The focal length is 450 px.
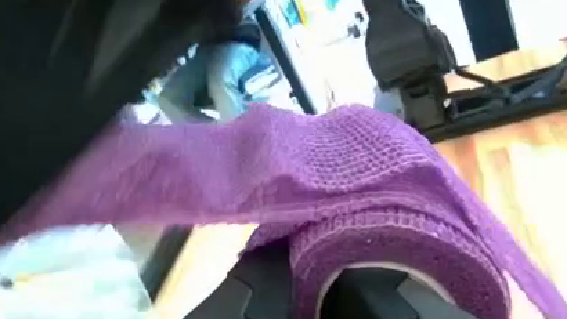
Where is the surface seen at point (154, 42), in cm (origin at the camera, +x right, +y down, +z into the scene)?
(-2.5, -2.3, 8.5)

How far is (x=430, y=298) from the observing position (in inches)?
2.67

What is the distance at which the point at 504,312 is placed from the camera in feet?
0.29

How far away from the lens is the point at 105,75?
83mm

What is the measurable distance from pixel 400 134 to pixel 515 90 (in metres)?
0.54

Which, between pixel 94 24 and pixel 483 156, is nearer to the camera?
pixel 94 24

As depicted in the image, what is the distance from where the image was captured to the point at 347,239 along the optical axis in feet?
0.27

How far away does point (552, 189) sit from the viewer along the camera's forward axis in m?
0.44

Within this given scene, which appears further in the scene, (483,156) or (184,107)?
(184,107)

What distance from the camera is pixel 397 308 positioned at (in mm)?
64

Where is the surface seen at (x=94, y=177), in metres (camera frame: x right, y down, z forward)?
(-0.037, 0.004, 0.086)

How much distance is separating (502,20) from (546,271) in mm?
643

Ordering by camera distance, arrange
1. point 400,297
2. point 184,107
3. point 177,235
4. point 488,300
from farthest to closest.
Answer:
1. point 184,107
2. point 177,235
3. point 488,300
4. point 400,297

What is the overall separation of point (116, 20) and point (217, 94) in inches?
92.66

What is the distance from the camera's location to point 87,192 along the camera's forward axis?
0.09 metres

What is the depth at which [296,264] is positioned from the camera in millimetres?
82

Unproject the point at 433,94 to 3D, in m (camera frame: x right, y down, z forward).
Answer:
(0.177, -0.077, 0.547)

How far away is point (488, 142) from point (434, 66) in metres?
0.11

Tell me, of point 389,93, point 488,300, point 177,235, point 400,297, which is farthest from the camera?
point 177,235

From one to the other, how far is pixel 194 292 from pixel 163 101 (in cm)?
216.4

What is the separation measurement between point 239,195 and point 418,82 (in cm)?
48.8

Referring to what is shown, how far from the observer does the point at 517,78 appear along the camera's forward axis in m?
0.59
